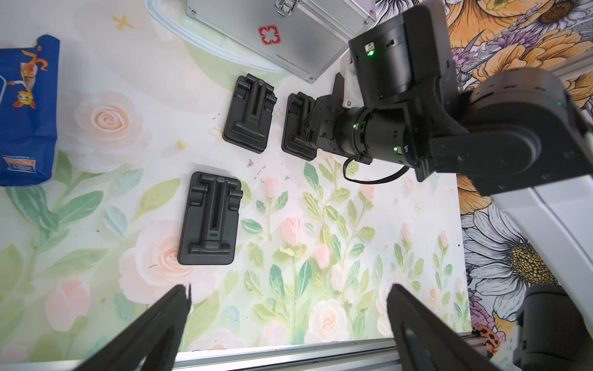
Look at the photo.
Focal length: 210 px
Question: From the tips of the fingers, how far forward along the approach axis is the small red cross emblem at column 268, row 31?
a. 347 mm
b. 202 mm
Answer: a

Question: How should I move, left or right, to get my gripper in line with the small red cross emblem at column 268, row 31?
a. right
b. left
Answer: b

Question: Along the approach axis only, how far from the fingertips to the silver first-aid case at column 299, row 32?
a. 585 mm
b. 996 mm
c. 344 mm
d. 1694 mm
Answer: c

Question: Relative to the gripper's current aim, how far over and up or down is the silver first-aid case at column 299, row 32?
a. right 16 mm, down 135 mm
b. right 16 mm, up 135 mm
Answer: b

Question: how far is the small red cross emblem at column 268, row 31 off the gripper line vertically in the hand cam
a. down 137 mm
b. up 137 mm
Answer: b

